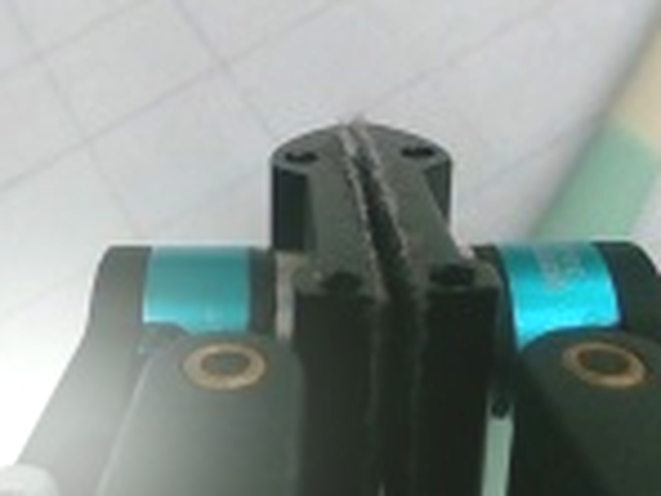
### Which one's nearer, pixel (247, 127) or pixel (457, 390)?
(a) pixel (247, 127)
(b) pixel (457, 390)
(b) pixel (457, 390)

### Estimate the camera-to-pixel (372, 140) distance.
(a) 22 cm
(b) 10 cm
(b) 10 cm

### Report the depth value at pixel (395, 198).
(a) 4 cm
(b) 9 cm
(b) 9 cm

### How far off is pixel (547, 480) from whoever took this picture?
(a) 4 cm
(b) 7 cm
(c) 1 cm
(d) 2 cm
(b) 7 cm

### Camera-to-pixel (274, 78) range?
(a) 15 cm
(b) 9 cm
(a) 15 cm

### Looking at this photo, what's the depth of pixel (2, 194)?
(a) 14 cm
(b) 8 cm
(a) 14 cm

